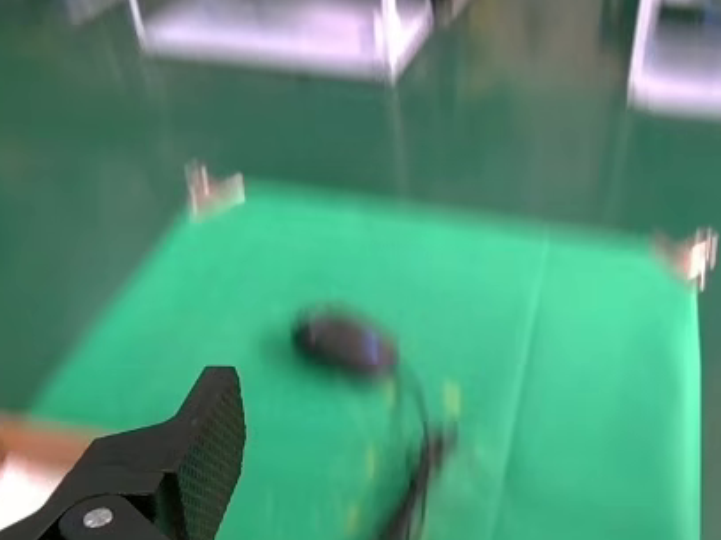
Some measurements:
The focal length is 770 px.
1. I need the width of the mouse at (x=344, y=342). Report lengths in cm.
Maybe 5.7 cm.
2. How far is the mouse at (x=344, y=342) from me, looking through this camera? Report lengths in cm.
About 68.9 cm.
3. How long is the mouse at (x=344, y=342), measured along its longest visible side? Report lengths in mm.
I'd guess 101 mm.
